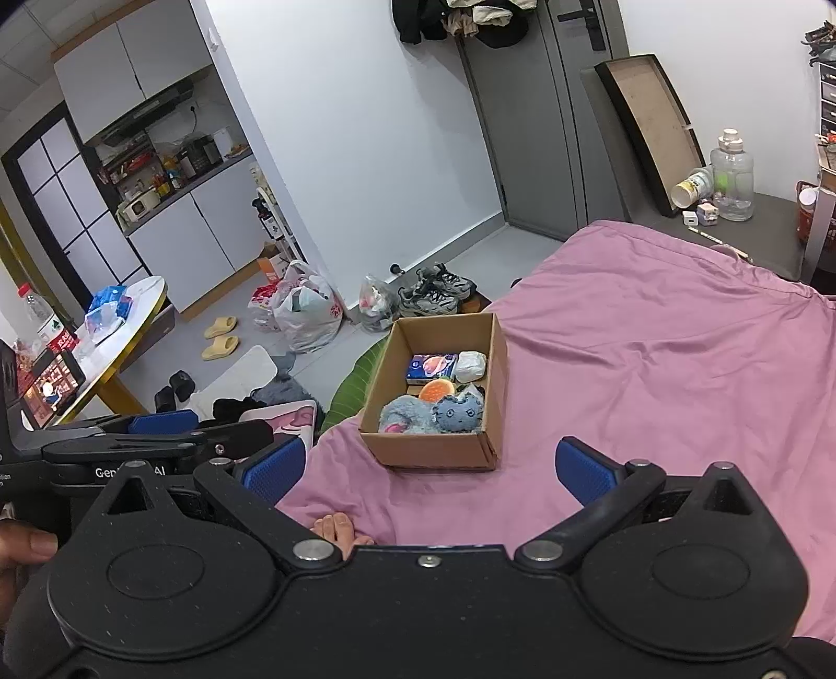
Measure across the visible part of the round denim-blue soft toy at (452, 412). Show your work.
Actual size ~ 6.0 cm
Edge pixels: (433, 414), (483, 411)
Size in the image = sqrt((483 - 433)**2 + (414 - 411)**2) = 50 px
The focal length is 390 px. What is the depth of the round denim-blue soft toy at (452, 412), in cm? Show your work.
Distance = focal length * actual size / size in the image = 390 * 6.0 / 50 = 46.8 cm
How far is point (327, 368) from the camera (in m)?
1.47
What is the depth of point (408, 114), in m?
1.37
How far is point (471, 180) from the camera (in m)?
1.68
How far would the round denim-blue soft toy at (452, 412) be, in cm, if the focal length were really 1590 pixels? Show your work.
Distance = focal length * actual size / size in the image = 1590 * 6.0 / 50 = 190.8 cm
